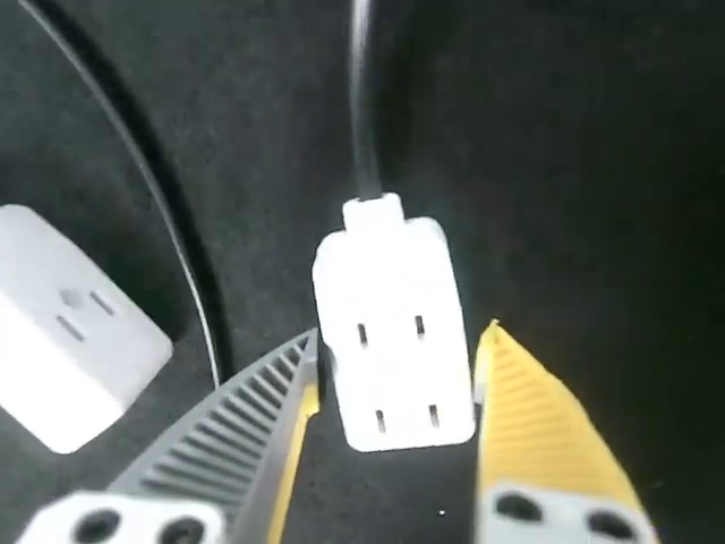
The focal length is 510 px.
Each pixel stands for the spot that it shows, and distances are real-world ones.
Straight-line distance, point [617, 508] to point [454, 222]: 6.4 cm.
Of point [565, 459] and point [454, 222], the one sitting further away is point [454, 222].
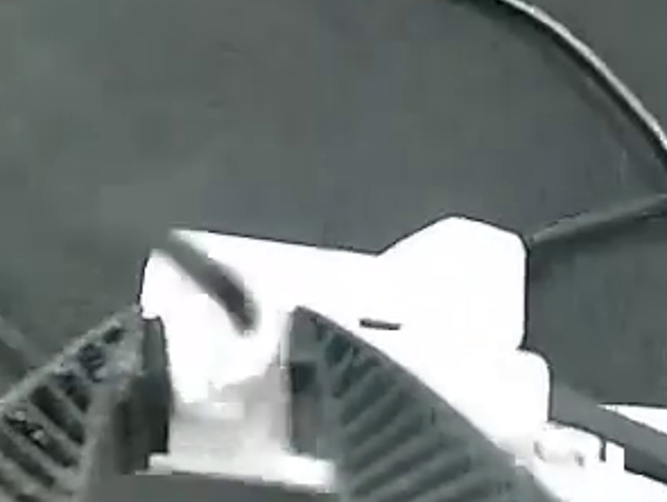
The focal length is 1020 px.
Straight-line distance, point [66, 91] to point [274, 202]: 5.5 cm.
